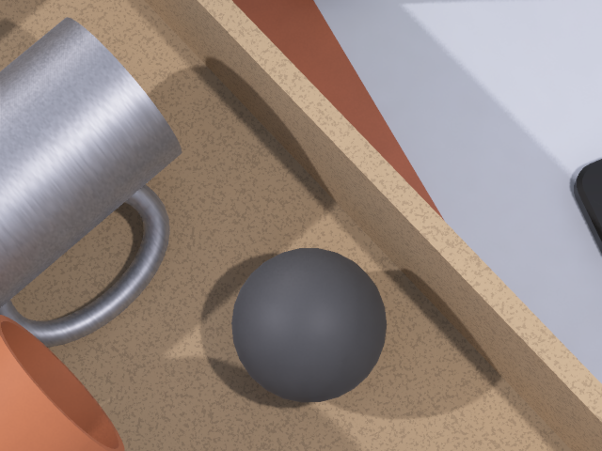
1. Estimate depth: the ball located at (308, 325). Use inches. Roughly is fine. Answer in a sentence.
The ball located at (308, 325) sits about 25 inches away.
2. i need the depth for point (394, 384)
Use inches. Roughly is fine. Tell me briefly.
About 27 inches.
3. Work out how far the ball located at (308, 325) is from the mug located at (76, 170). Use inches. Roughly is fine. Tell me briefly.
roughly 4 inches
